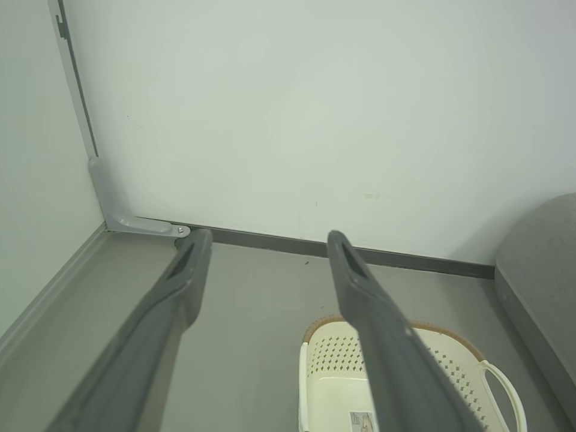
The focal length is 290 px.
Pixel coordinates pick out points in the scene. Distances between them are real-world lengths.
spatial distance point (198, 408) to point (49, 194) = 48.6cm
sensor-to-point (34, 358) distance = 48.3cm
point (197, 372) observed depth = 51.9cm
less depth (point (198, 408) vs point (263, 175)) = Point (198, 408)
point (546, 277) vs point (433, 311) farther = Point (433, 311)
point (34, 358) → point (433, 311) length = 85.4cm
direct distance point (546, 277)–point (197, 372) = 70.0cm
point (49, 194) depth estimate = 52.0cm
